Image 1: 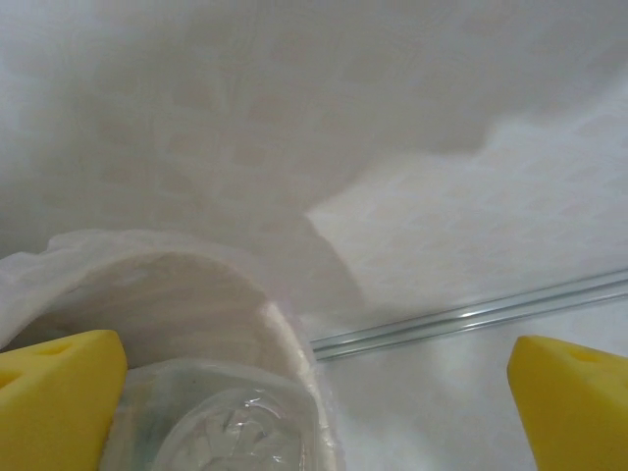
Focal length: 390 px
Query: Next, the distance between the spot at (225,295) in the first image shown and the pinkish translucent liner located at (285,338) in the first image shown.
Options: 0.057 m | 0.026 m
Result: 0.057 m
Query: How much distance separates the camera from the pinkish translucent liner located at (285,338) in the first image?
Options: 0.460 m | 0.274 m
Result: 0.274 m
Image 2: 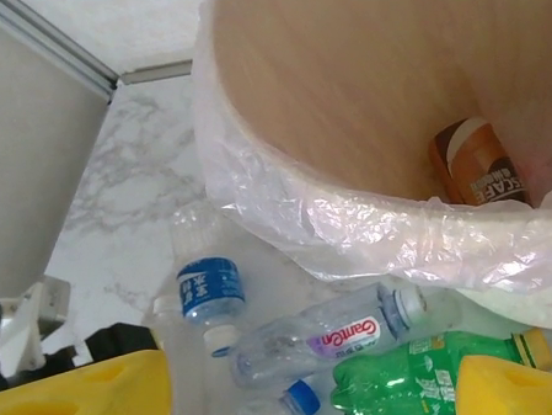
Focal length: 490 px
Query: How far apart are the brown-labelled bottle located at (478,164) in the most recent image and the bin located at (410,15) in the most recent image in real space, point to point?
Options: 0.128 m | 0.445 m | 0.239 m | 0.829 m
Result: 0.128 m
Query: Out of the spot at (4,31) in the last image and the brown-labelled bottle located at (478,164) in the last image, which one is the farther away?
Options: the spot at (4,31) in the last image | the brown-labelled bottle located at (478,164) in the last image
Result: the spot at (4,31) in the last image
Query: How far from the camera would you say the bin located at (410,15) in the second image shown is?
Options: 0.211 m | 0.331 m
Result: 0.331 m
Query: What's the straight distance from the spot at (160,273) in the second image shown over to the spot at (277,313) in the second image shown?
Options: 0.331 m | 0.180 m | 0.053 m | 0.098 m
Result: 0.180 m
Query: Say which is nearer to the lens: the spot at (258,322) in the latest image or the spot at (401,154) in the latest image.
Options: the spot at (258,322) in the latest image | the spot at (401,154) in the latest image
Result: the spot at (401,154) in the latest image
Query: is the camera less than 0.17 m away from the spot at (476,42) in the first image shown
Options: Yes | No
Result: No
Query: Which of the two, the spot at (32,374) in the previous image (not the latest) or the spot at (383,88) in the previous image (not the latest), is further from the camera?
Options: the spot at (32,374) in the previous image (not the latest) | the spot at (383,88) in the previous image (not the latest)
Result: the spot at (383,88) in the previous image (not the latest)
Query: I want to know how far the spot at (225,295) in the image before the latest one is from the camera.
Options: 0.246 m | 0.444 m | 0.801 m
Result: 0.246 m
